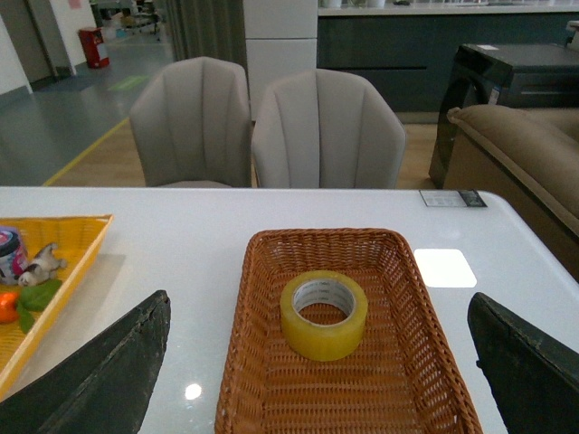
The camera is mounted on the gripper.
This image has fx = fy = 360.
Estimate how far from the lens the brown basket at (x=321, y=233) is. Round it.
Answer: Approx. 57 cm.
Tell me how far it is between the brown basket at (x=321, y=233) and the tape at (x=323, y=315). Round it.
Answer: Approx. 13 cm.
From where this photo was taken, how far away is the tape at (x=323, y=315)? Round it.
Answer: Approx. 51 cm.
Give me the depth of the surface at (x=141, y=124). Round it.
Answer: Approx. 132 cm.
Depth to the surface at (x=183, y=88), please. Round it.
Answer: Approx. 134 cm.
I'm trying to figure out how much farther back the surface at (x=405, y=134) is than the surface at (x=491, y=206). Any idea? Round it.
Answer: Approx. 25 cm.
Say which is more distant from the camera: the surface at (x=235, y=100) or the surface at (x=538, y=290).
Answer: The surface at (x=235, y=100).
